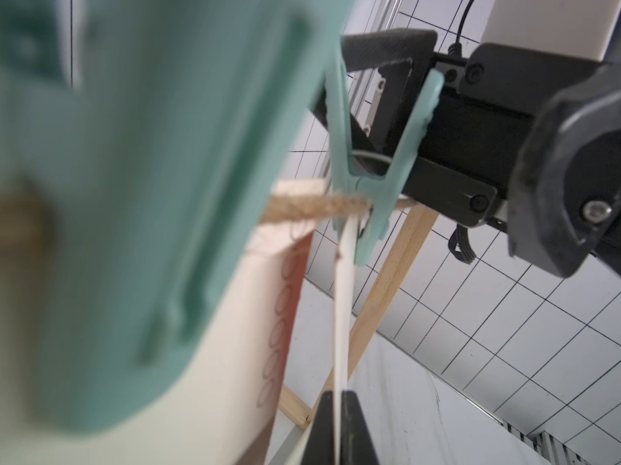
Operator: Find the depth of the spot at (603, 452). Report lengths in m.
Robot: around 0.540 m
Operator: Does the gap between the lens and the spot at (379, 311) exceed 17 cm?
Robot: yes
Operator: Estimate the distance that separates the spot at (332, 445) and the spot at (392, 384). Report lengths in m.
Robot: around 0.573 m
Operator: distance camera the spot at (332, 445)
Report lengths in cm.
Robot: around 6.7 cm
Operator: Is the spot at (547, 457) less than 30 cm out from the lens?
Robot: no
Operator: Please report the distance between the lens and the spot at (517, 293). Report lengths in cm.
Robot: around 55.6 cm
